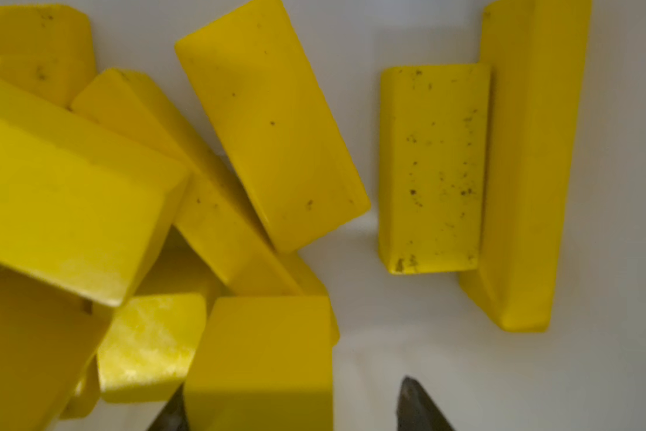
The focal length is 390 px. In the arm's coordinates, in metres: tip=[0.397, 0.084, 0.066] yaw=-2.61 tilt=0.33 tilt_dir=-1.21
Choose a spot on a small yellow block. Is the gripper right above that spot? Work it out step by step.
Small yellow block: pixel (260, 393)
Where the gripper would land: (302, 402)
Gap right in the image ≈ -0.009 m
Gap up in the image ≈ 0.014 m
Image right, in the arm's axes = (cos(yaw), sin(yaw)) = (cos(-2.61), sin(-2.61)) = (-0.862, -0.507)
Image up, in the arm's axes = (-sin(yaw), cos(yaw)) = (0.507, -0.862)
Move = gap right · image right + gap up · image up = -0.009 · (-0.862, -0.507) + 0.014 · (0.507, -0.862) = (0.015, -0.008) m
Goal = tip + move = (0.397, 0.084) + (0.015, -0.008) = (0.412, 0.076) m
Length of the move = √(0.015² + (-0.008)²) = 0.017 m
Lined up (within 0.02 m)? 0.017 < 0.02, so yes
